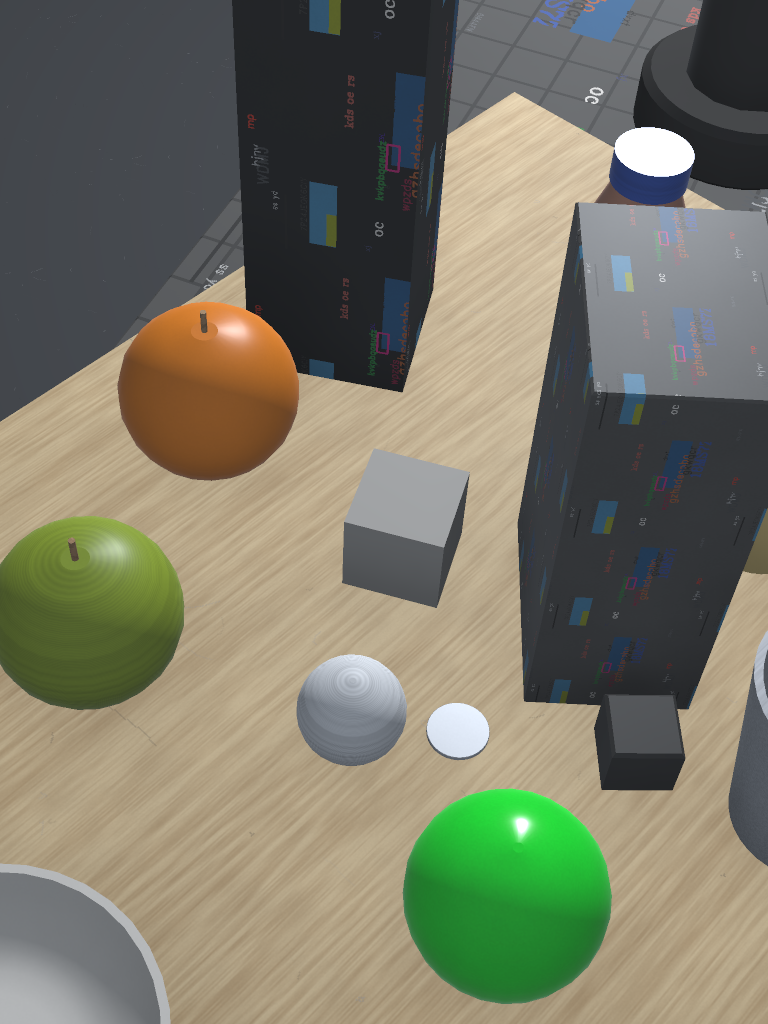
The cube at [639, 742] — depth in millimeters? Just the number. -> 506
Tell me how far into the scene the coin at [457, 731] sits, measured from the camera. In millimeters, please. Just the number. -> 533
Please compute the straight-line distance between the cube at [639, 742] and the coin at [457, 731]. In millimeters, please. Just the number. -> 69
